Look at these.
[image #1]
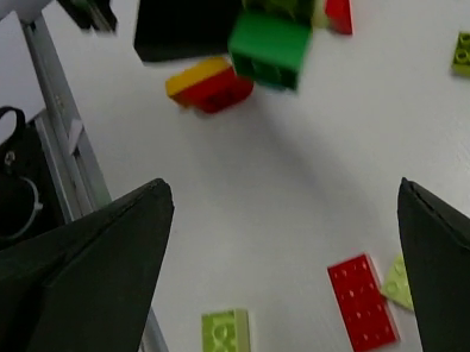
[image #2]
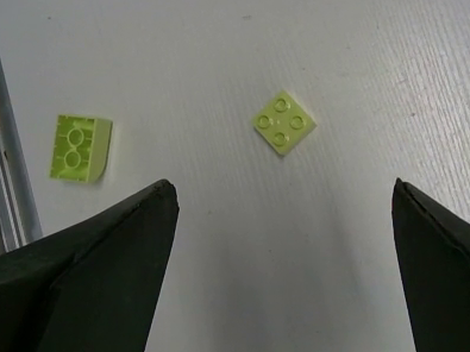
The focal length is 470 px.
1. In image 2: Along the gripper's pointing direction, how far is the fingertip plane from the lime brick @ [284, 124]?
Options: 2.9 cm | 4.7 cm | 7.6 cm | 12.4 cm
12.4 cm
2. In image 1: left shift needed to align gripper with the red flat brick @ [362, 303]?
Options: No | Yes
No
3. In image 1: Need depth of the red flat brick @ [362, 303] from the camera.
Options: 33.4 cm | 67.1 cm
33.4 cm
